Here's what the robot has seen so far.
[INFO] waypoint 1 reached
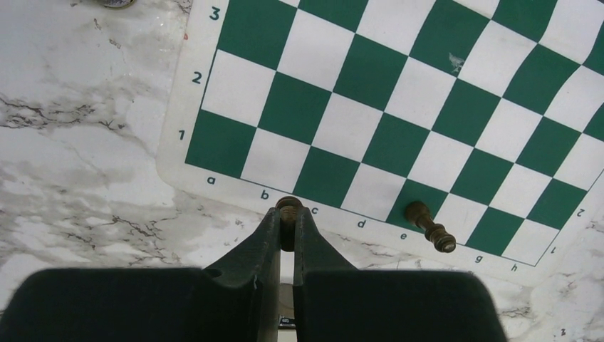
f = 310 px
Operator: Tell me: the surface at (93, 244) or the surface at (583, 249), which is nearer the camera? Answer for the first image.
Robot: the surface at (93, 244)
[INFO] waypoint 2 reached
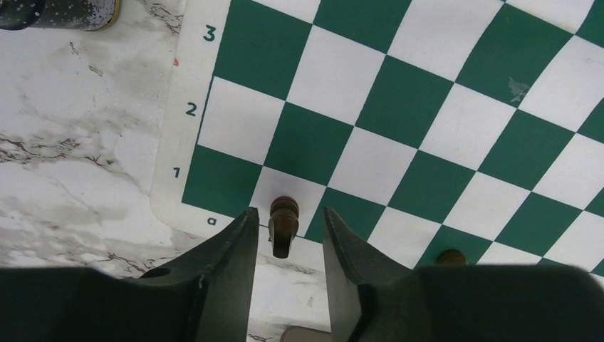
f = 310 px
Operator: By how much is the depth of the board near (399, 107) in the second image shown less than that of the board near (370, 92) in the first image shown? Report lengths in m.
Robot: 0.043 m
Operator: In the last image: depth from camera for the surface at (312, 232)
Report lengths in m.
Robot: 0.185 m
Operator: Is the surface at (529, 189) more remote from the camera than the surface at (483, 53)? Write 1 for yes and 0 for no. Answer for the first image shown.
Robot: 1
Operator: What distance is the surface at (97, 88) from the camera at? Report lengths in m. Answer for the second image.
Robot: 0.150 m
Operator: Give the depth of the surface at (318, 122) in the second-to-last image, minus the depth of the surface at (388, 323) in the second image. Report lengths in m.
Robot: 0.157 m
